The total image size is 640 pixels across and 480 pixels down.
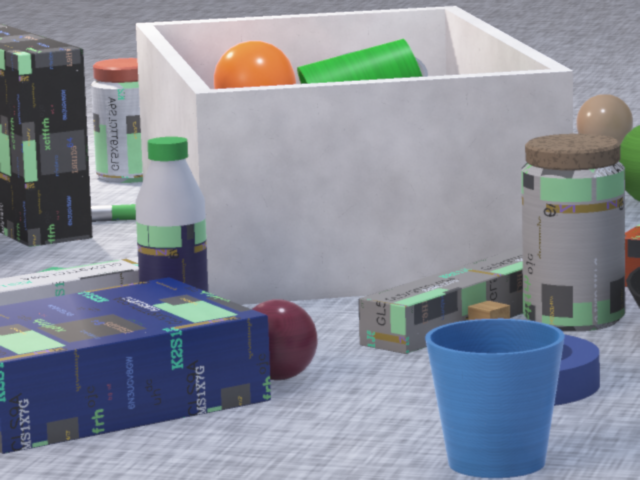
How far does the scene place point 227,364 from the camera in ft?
5.883

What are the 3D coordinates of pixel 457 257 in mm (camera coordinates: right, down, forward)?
(109, 14, 2106)

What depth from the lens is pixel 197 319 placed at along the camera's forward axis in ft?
5.895

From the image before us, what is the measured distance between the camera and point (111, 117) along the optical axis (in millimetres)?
2549

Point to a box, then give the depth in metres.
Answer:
(438,302), 1.945 metres

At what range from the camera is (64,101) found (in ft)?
7.529

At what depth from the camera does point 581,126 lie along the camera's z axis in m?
2.634

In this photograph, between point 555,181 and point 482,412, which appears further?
point 555,181

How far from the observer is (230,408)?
5.909 feet

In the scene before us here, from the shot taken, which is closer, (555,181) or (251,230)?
(555,181)

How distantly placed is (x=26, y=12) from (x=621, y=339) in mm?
1988

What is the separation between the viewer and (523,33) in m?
3.445

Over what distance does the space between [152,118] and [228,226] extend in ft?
0.996

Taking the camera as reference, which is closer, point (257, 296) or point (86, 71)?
point (257, 296)

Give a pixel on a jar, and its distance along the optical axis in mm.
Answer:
(117, 121), 2548 mm

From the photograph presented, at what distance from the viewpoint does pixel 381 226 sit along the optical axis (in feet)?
6.855

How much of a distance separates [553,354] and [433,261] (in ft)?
1.593

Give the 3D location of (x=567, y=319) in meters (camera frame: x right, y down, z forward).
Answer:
(0.183, 0.059, 1.965)

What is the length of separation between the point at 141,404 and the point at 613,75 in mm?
1446
